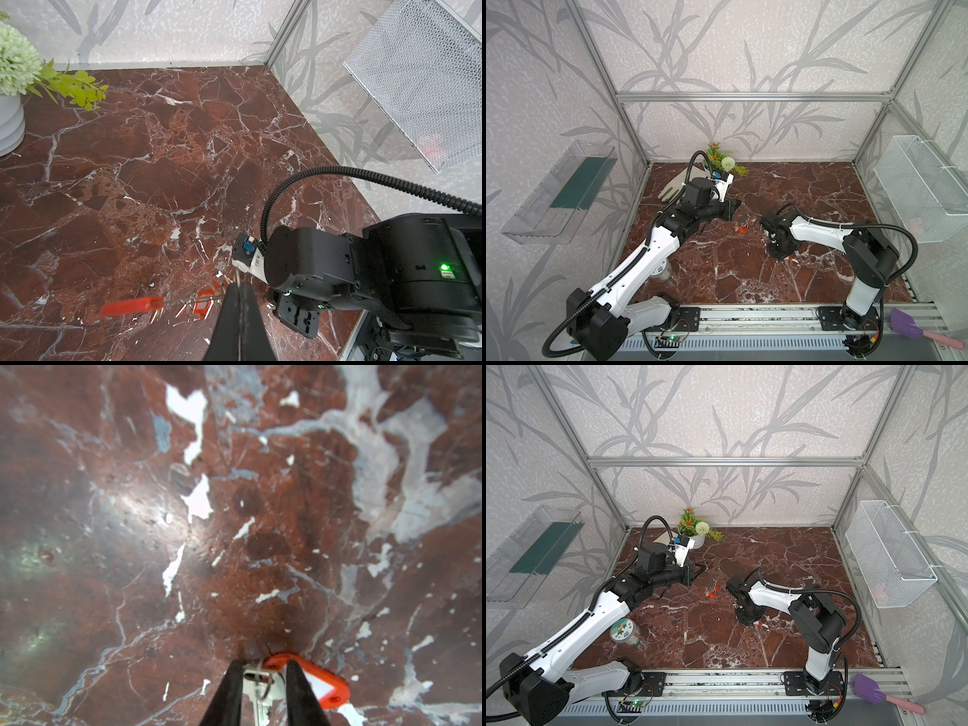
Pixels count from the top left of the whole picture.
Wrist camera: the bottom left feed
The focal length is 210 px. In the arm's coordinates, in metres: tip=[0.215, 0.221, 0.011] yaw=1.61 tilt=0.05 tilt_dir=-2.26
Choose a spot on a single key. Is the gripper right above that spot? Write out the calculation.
Single key: pixel (261, 684)
Where the gripper would land: (259, 666)
Offset right in the image ≈ 0.002 m
Offset up in the image ≈ -0.011 m
Image right, in the arm's axes = (cos(yaw), sin(yaw)) = (cos(1.61), sin(1.61)) = (-0.039, 0.999)
Image up, in the arm's axes = (-sin(yaw), cos(yaw)) = (-0.999, -0.039)
Move = offset right × image right + offset up × image up = 0.002 × (-0.039, 0.999) + (-0.011) × (-0.999, -0.039) = (0.011, 0.002) m
Target = tip + move = (0.215, 0.221) + (0.011, 0.002) = (0.226, 0.223) m
Length of the move = √(0.011² + 0.002²) = 0.011 m
Lined up (within 0.02 m)? 0.011 < 0.02, so yes
